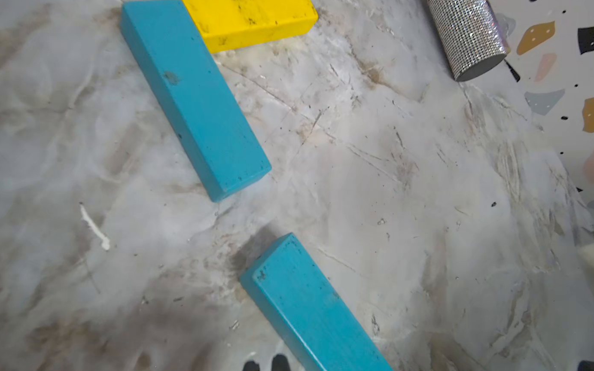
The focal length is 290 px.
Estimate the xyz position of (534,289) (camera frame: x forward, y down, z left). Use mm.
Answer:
(275, 85, -201)

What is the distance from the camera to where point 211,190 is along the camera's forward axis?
0.123 metres

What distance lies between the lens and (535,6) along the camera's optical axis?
44.2cm

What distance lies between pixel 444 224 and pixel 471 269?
0.125ft

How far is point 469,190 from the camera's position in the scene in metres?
0.265

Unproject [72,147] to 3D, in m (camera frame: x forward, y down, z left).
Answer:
(0.101, -0.014, 0.087)

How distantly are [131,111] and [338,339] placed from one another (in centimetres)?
13.0

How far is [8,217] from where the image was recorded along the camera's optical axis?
0.083m

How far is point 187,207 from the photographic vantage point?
0.394ft

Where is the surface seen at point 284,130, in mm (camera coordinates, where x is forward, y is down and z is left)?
(166, -28, 9)

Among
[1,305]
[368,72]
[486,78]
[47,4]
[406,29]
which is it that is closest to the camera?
[1,305]

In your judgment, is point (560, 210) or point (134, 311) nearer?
point (134, 311)

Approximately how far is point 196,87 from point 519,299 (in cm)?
28.7

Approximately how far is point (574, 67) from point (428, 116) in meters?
0.307

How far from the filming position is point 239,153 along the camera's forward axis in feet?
0.415

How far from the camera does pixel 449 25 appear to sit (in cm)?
30.7

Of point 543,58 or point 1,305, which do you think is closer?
point 1,305

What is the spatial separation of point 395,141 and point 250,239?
14.1cm

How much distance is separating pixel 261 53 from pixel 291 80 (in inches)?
0.91

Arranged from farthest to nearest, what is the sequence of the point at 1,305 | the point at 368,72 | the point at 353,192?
the point at 368,72 > the point at 353,192 > the point at 1,305

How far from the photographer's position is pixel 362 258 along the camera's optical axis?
6.70 inches

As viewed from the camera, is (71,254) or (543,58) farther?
(543,58)

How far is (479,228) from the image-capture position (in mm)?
255
